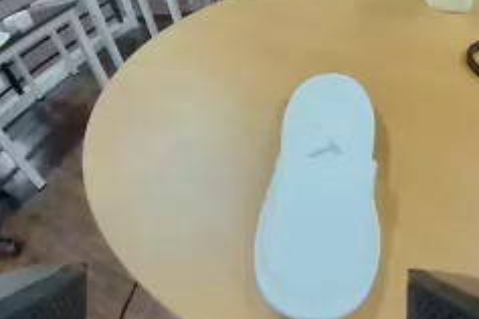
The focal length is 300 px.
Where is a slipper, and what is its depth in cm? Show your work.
Location: (322, 194)
Edges: (265, 199), (374, 199)
Size in the image = 374 - 265 = 109 px
Real size: about 9.9 cm
Distance from the camera = focal length * real size / size in the image = 300 * 9.9 / 109 = 27.2 cm
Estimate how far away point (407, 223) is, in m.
0.256
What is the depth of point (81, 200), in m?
1.382
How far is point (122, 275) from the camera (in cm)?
104.3
